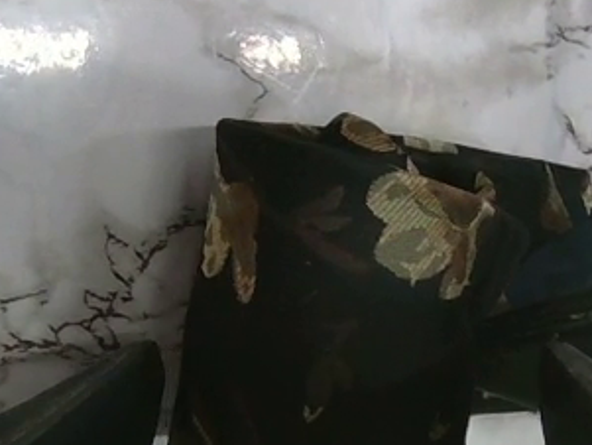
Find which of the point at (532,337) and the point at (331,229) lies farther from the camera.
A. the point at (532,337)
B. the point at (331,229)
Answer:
A. the point at (532,337)
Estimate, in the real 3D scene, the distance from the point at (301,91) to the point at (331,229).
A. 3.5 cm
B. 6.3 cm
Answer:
B. 6.3 cm
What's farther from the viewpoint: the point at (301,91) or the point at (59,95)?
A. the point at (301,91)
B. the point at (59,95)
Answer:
A. the point at (301,91)
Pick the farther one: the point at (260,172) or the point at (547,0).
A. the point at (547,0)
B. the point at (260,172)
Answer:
A. the point at (547,0)
